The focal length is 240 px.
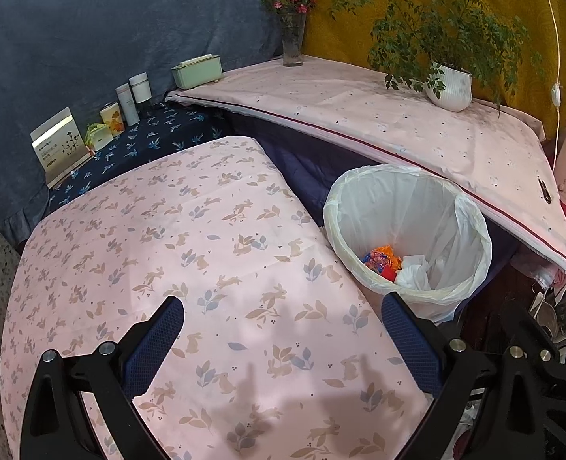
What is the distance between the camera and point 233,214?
35.7 cm

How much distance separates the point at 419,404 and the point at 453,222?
0.29 m

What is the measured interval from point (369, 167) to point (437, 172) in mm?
124

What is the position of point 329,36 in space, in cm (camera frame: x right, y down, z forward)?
(23.3, -94.5, 90.1)

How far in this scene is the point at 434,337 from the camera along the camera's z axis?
0.232 feet

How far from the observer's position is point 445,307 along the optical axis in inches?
10.24

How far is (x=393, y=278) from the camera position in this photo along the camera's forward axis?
378 millimetres

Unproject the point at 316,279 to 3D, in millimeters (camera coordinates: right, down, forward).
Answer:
(38, 56, 270)

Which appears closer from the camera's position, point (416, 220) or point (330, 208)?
point (330, 208)

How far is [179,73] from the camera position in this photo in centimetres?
75.1

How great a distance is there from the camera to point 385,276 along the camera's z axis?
38.1 cm

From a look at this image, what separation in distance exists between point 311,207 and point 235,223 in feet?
1.89

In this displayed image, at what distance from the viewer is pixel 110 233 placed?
352mm

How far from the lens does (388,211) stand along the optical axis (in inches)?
17.29

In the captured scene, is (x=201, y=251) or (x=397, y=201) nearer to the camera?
(x=201, y=251)

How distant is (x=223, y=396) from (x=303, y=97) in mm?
684

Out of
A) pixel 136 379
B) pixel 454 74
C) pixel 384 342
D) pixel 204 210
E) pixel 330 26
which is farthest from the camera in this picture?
pixel 330 26

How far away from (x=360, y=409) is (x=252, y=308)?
0.16m

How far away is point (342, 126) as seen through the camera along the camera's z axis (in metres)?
0.45

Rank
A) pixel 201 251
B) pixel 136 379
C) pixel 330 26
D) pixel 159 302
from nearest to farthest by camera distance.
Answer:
pixel 136 379 < pixel 159 302 < pixel 201 251 < pixel 330 26

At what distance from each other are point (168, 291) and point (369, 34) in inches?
46.04

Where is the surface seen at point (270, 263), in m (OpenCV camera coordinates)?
(-0.015, 0.041, 0.293)
